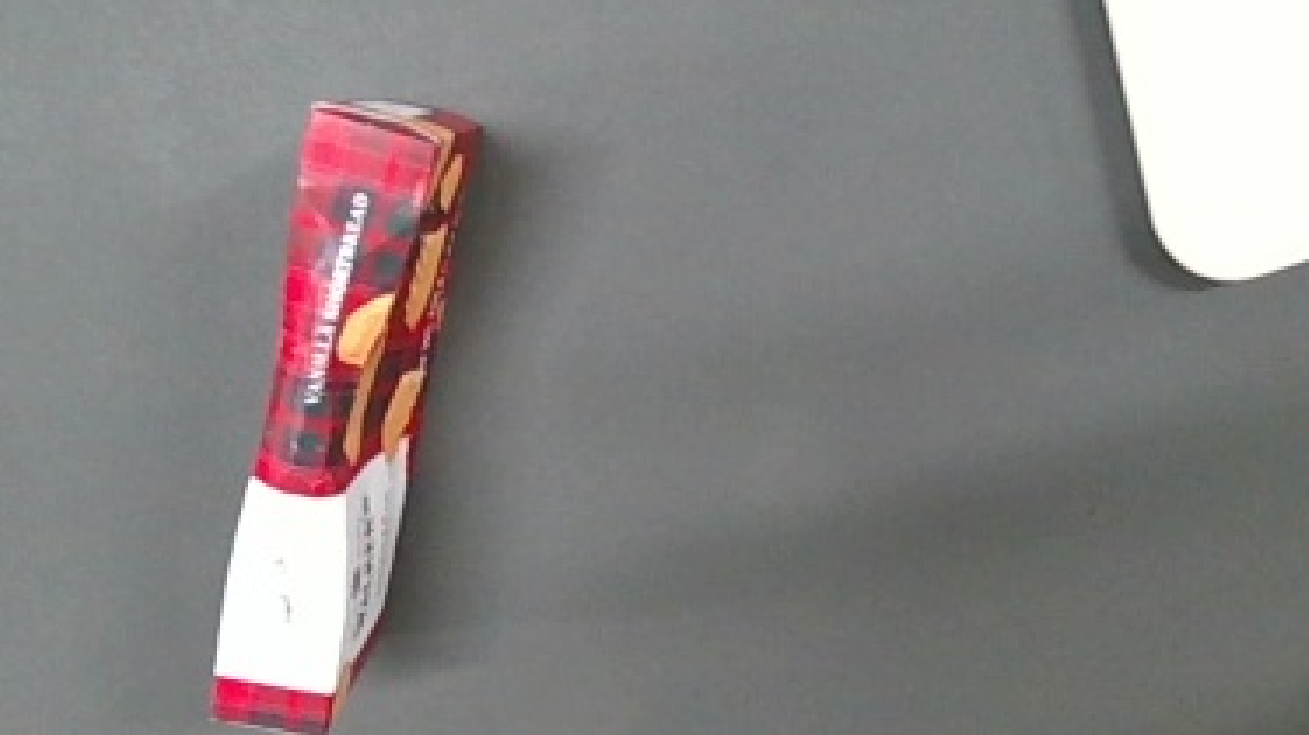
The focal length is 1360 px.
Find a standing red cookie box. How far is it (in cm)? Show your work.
Location: (344, 404)
Endpoints: (280, 727), (395, 107)
Size in pixels = sqrt((395 - 280)^2 + (727 - 107)^2) = 631 px
Actual size: about 19.8 cm
Distance = focal length * actual size / size in pixels = 1360 * 19.8 / 631 = 42.7 cm
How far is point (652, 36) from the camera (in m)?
0.476
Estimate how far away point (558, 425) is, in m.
0.516
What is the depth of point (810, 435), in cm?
51.9
